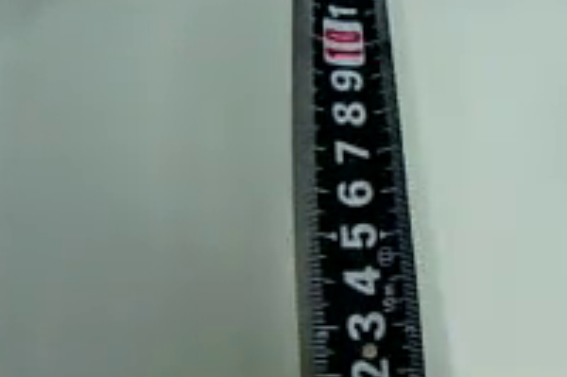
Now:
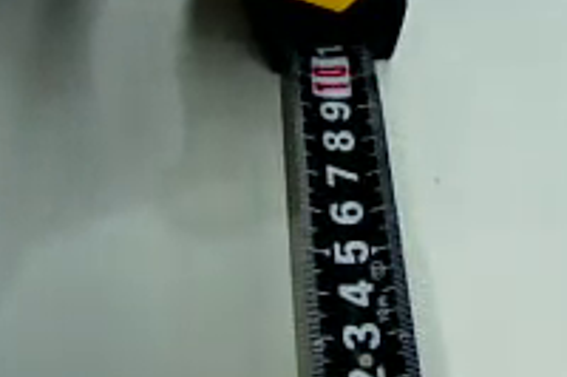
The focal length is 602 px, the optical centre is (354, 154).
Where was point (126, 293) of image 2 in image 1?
[148, 14]
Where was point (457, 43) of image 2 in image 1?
out of view
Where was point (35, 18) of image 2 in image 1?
out of view
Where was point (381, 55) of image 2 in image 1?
out of view
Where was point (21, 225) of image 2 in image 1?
out of view
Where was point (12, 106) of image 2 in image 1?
out of view
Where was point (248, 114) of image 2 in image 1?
out of view
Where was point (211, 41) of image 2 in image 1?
out of view
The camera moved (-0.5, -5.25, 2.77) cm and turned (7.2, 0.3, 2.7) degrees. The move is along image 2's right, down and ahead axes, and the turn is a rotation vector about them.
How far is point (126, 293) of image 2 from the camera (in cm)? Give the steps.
In image 1: (148, 14)
Lens distortion: too large to triangulate
Depth ≈ 14.3 cm
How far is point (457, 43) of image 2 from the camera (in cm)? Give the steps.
In image 1: out of view, so can't triangulate
Depth ≈ 17.6 cm
